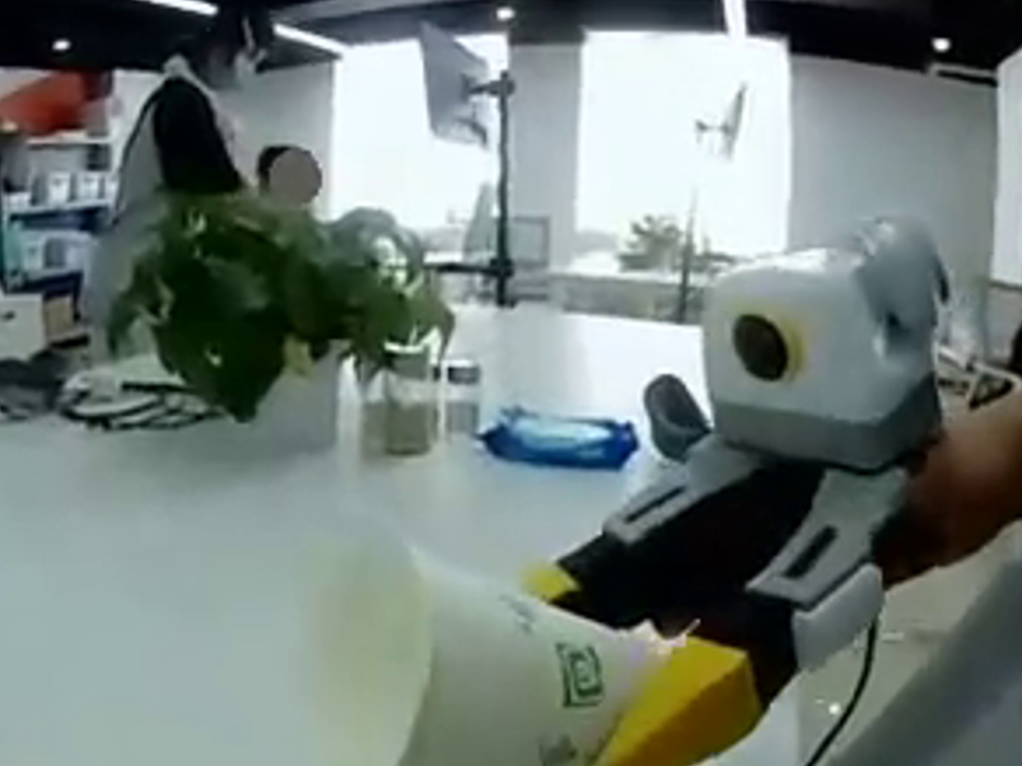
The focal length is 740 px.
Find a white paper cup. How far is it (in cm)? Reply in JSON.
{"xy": [470, 697], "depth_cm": 15.4}
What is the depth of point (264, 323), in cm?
76.2
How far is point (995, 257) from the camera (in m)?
3.917
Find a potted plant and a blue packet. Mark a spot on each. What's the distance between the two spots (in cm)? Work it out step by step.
Potted plant: at (250, 295), depth ~ 72.6 cm
Blue packet: at (547, 442), depth ~ 83.8 cm
Gap in the image plane ~ 34.9 cm
Depth gap = 83.8 - 72.6 = 11.2 cm
Straight-line distance = sqrt(gap in the image plane**2 + depth gap**2) = sqrt(34.9**2 + 11.2**2) = 36.7 cm
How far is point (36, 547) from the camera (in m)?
0.603
